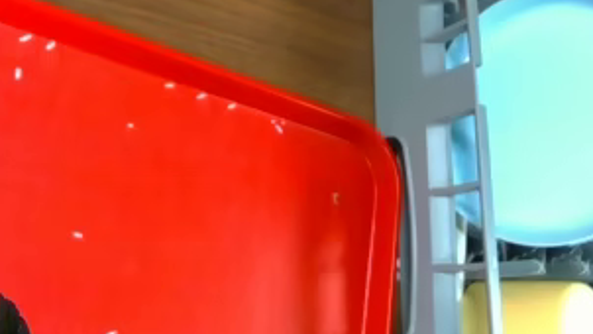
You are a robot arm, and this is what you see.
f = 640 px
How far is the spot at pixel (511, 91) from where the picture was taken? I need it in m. Maybe 0.459 m.
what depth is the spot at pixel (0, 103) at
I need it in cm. Around 35.7 cm.
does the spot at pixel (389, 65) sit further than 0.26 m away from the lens yes
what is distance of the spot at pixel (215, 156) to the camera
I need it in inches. 16.4 in.
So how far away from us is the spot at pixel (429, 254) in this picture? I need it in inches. 17.1 in.
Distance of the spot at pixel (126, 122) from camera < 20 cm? no
